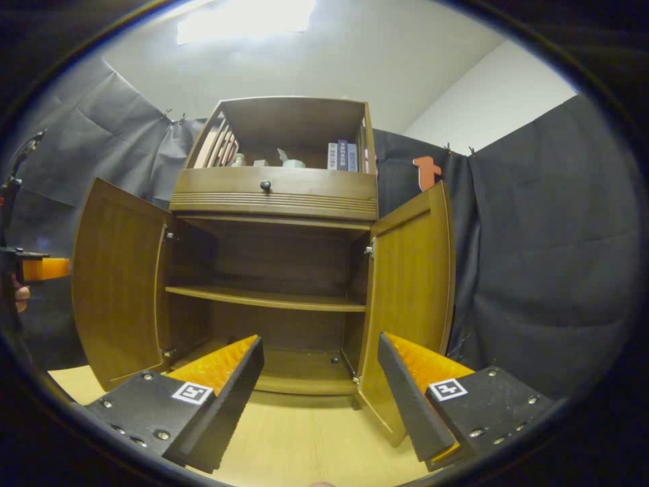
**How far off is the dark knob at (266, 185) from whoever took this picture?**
I'd estimate 50.7 centimetres.

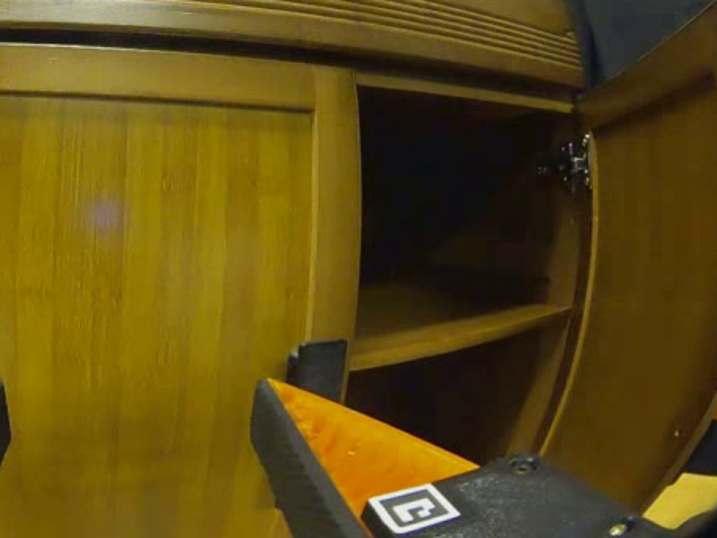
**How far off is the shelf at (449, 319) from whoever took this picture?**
I'd estimate 45.9 centimetres.

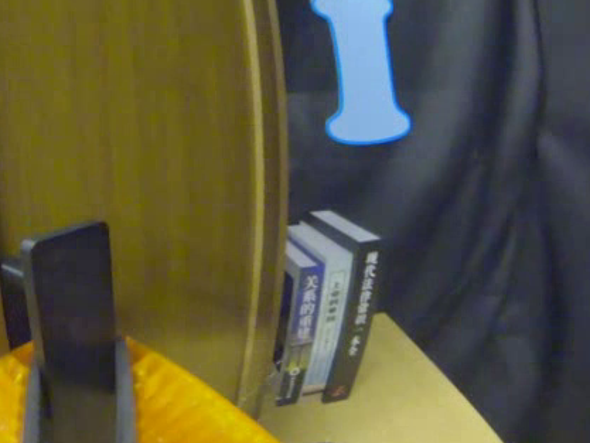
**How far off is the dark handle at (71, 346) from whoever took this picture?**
I'd estimate 11.5 centimetres.

